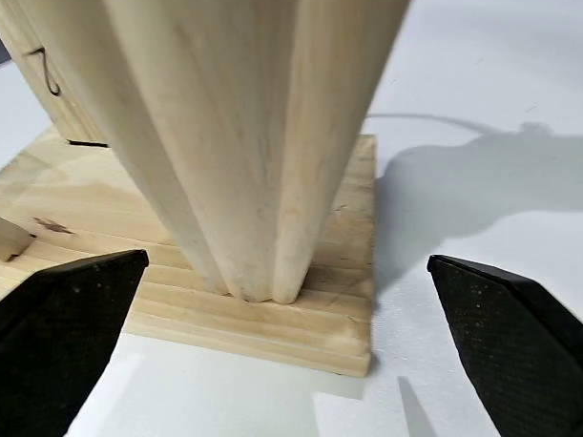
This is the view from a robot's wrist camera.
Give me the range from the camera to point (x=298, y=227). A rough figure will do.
79 mm or so.

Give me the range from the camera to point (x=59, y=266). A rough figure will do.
71 mm or so.

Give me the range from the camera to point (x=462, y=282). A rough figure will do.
78 mm or so.

